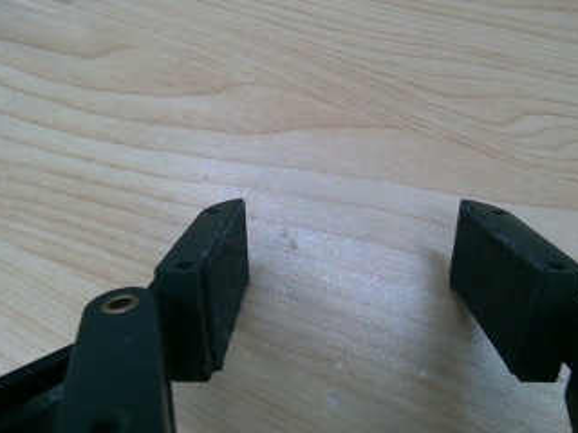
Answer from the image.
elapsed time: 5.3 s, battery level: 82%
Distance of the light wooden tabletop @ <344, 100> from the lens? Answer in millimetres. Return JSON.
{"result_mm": 141}
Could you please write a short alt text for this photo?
An open black robotic gripper is poised above a bare surface with a pale wood grain.
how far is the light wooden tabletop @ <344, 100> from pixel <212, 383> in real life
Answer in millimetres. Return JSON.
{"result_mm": 102}
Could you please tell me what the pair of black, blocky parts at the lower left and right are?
The gripper's fingers
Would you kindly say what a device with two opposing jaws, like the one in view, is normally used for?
It is normally used for grasping and holding objects.
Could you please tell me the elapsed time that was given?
5.3 s
